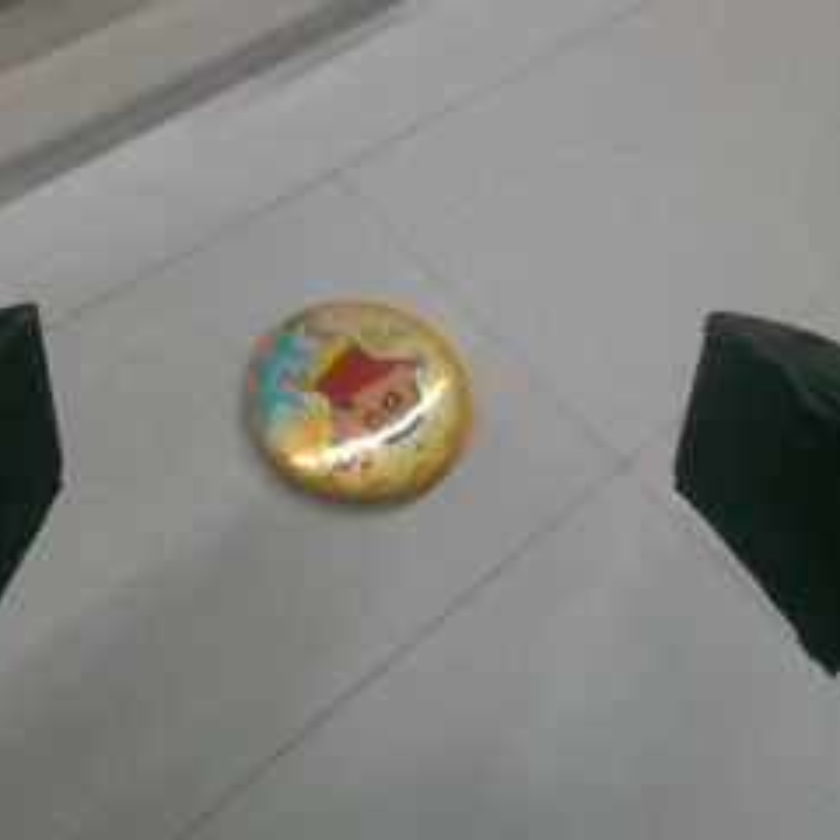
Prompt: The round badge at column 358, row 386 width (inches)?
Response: about 1.7 inches

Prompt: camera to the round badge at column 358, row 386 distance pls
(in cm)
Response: about 14.7 centimetres

